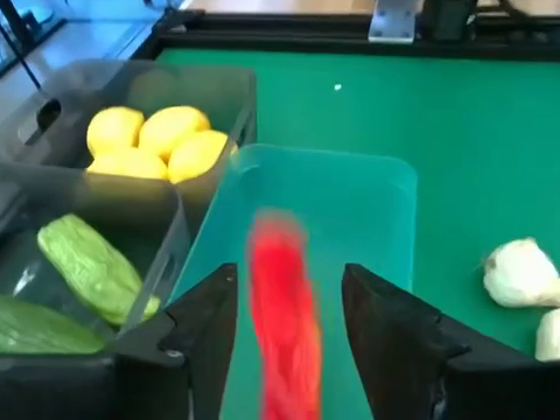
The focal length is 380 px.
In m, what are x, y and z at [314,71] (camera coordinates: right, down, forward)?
(0.040, -0.164, 0.451)

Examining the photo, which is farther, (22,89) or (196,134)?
(22,89)

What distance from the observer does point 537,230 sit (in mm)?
291

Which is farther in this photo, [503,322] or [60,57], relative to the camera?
[60,57]

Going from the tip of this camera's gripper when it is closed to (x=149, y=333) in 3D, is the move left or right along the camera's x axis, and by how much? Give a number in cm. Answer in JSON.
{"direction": "left", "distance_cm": 2.6}

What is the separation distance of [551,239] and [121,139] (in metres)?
0.356

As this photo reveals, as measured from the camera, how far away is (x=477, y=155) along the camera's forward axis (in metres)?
0.345

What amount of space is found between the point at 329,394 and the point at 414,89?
325mm

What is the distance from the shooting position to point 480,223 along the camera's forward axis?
0.300 metres

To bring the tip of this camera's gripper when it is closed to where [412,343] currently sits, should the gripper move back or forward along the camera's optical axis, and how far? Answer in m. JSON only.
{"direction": "back", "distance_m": 0.041}

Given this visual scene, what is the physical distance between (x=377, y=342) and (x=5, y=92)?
272.6 centimetres

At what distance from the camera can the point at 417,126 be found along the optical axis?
14.80 inches

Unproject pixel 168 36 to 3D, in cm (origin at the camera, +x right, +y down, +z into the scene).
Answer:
(-15.2, -23.5, 50.4)

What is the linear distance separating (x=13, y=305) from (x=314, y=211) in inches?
8.79

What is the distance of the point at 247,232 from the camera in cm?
29.1

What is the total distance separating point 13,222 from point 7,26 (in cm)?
289.9

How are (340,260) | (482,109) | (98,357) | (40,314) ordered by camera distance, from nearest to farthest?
(98,357), (40,314), (340,260), (482,109)

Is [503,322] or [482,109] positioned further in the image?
[482,109]

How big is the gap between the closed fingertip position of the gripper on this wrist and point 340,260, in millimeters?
182

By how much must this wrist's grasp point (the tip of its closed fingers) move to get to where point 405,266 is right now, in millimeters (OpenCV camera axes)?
(72, 14, 124)

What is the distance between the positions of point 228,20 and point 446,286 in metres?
0.445

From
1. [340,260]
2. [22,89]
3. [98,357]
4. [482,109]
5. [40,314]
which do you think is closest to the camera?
[98,357]

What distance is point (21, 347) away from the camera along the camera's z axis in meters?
0.215

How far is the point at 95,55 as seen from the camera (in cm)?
235.6

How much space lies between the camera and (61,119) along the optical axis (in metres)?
0.344

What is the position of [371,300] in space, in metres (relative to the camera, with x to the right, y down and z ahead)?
(0.020, 0.020, 0.085)

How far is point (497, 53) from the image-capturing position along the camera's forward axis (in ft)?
1.408
